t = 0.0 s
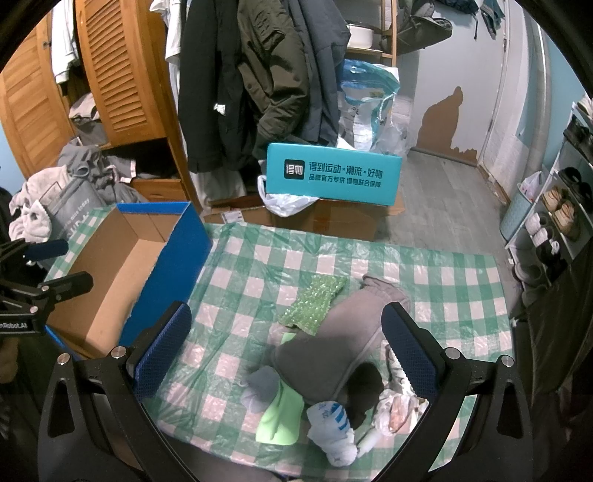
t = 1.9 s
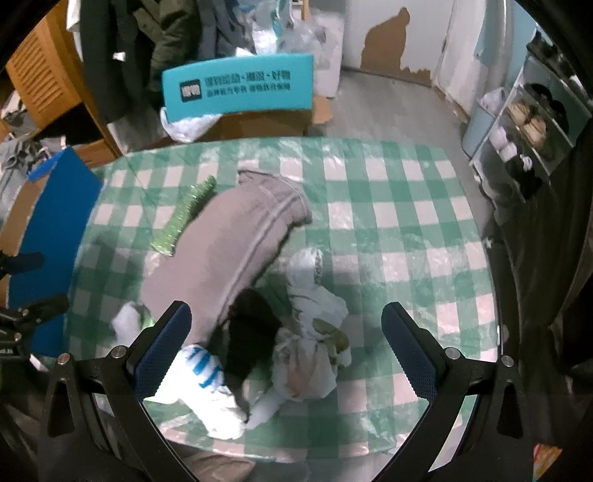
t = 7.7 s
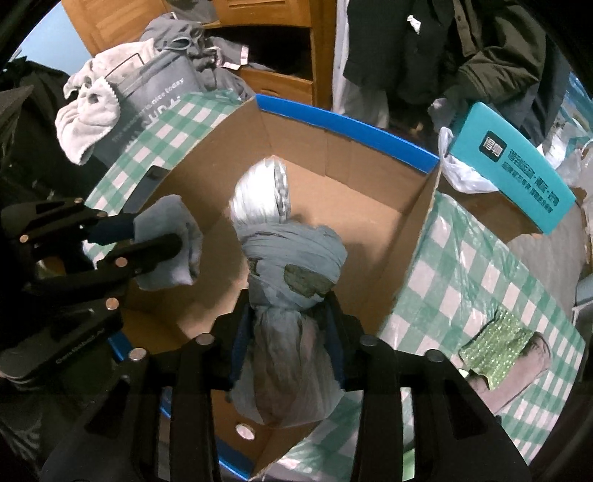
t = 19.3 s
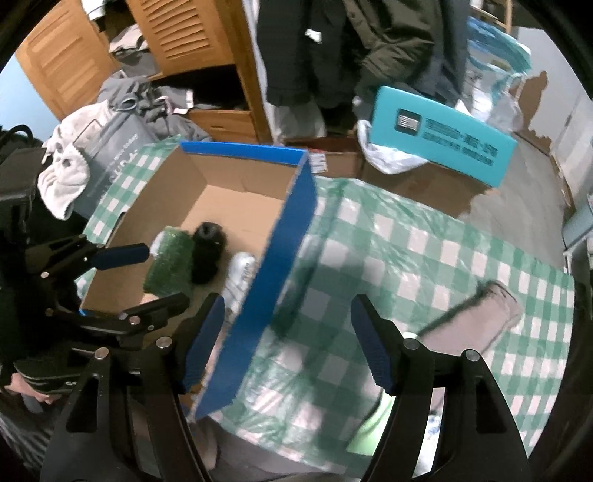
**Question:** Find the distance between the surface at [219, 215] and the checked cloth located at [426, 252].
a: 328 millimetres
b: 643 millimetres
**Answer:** a: 328 millimetres

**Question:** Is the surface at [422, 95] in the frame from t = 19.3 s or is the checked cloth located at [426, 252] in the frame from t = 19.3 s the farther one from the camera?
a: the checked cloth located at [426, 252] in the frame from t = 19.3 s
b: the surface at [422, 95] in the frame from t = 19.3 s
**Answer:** b: the surface at [422, 95] in the frame from t = 19.3 s

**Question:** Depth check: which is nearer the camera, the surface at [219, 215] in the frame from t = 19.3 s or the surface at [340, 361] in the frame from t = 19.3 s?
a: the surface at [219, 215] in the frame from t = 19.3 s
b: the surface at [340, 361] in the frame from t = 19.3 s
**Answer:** b: the surface at [340, 361] in the frame from t = 19.3 s

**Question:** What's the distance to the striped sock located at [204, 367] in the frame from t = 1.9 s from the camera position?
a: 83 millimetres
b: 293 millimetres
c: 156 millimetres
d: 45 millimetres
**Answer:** c: 156 millimetres

